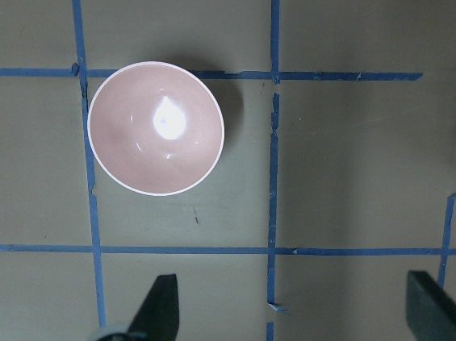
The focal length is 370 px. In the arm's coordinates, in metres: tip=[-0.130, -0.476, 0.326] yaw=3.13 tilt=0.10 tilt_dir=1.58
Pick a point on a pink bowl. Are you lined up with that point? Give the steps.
Pink bowl: at (156, 123)
Spot straight below the gripper: (269, 142)
Gap right in the picture ≈ -0.142 m
Gap up in the picture ≈ 0.025 m
Picture right, in the arm's axes = (cos(yaw), sin(yaw)) = (cos(3.13), sin(3.13)) = (-1.000, 0.012)
Picture up, in the arm's axes = (-sin(yaw), cos(yaw)) = (-0.012, -1.000)
Move = gap right × picture right + gap up × picture up = -0.142 × (-1.000, 0.012) + 0.025 × (-0.012, -1.000) = (0.142, -0.027) m
Target = tip + move = (-0.130, -0.476) + (0.142, -0.027) = (0.012, -0.503) m
Distance to move = √(0.142² + (-0.027)²) = 0.145 m
Lined up (within 0.02 m)? 0.145 ≥ 0.02, so no
